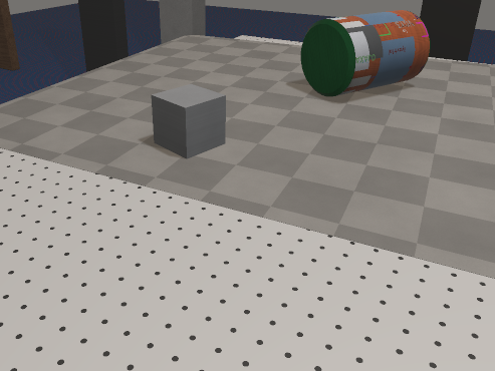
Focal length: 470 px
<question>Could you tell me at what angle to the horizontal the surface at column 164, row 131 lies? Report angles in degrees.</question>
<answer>90 deg.</answer>
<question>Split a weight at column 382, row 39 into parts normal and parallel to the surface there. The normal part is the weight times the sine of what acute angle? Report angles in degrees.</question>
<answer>33 deg.</answer>
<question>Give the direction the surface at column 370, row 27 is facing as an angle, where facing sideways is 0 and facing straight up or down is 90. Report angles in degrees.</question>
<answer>55 deg.</answer>
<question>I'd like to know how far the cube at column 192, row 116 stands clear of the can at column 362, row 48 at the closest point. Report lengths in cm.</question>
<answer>14.1 cm.</answer>
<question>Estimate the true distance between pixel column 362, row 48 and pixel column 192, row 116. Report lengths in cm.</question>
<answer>19.1 cm.</answer>
